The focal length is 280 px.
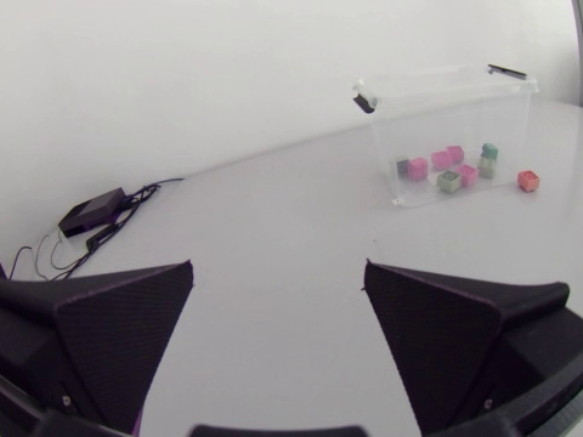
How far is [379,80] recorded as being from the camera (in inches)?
16.66

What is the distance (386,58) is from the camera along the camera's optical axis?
62.8 cm

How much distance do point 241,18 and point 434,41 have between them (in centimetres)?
54.8

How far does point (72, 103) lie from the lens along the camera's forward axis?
58.5 cm

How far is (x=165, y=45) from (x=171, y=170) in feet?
1.199

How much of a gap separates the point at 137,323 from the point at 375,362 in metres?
0.231

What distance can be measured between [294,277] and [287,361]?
0.390 ft

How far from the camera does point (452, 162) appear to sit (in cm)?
34.2

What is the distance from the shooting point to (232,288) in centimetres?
36.1

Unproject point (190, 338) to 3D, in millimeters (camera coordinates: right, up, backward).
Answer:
(-123, -151, -303)

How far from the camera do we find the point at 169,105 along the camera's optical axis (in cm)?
64.6

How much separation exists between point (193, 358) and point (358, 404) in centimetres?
18.8

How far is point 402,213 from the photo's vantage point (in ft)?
1.290

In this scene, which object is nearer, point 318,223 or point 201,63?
point 318,223

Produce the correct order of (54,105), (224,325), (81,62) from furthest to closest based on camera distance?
1. (54,105)
2. (81,62)
3. (224,325)

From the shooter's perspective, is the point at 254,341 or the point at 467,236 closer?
the point at 254,341

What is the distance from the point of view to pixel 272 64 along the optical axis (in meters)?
0.620

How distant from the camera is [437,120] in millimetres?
301

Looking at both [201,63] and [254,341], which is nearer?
[254,341]

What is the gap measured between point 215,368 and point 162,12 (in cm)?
76.8

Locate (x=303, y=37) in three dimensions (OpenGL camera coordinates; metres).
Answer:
(0.035, 0.455, -0.585)

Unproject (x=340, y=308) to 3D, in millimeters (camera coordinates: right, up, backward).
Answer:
(55, -101, -292)

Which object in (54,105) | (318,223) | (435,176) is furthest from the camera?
(54,105)
